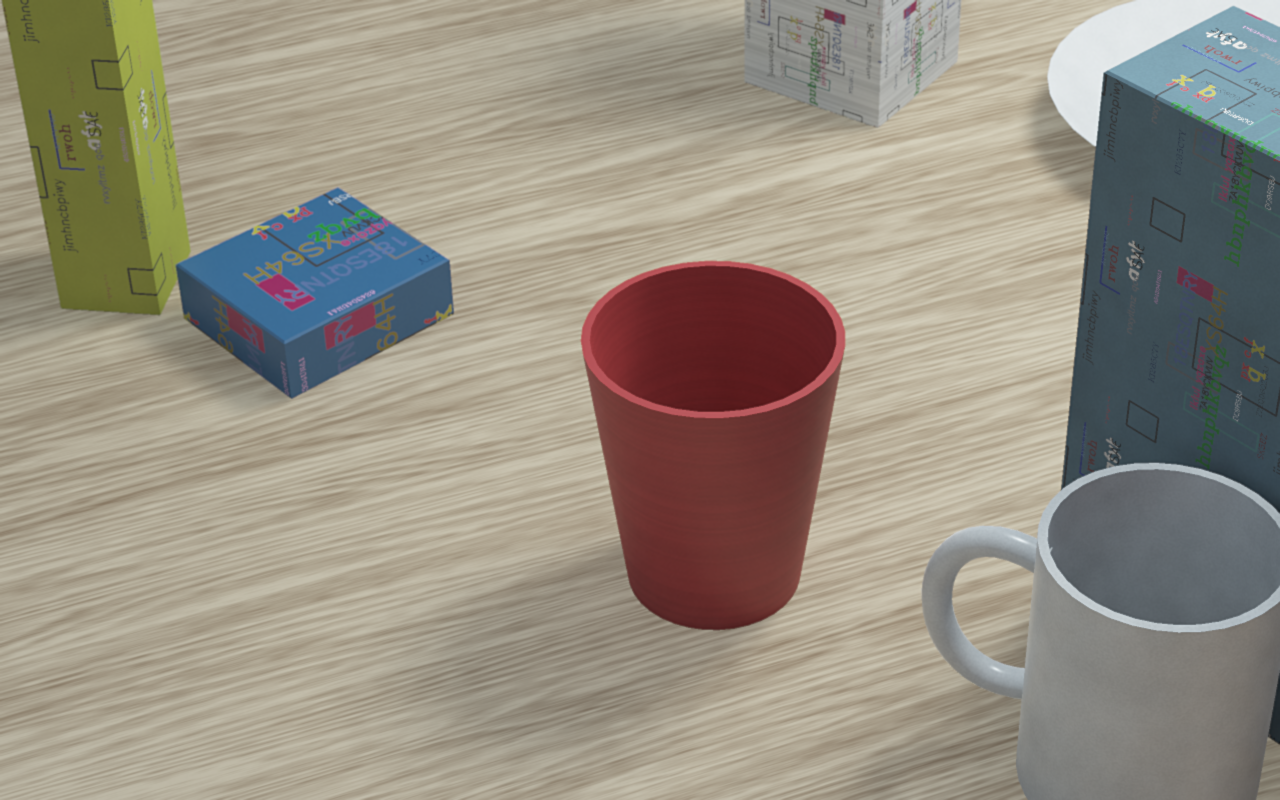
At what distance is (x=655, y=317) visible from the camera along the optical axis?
0.891 metres

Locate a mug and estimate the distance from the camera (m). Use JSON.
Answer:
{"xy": [1123, 672], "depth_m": 0.763}

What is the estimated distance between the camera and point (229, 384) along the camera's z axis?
39.74 inches

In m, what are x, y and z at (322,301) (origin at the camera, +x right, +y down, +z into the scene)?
(-0.122, -0.038, 1.004)

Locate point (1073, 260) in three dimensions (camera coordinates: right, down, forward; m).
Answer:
(0.177, -0.057, 1.064)

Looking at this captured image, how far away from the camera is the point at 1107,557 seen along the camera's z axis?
827 mm

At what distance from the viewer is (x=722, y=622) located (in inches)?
35.07

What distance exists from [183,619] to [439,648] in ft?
0.300

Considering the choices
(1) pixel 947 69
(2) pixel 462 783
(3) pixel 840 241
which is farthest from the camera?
(1) pixel 947 69

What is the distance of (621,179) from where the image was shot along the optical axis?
111.9cm

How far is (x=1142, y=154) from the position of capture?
2.557 ft

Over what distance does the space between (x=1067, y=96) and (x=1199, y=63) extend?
1.144 ft

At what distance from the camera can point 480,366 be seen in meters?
1.015

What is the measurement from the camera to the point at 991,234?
1.080 metres

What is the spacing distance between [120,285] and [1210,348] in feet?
1.493

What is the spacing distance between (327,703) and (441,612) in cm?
5.7

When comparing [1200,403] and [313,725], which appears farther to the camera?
[313,725]

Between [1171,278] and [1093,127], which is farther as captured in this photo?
[1093,127]
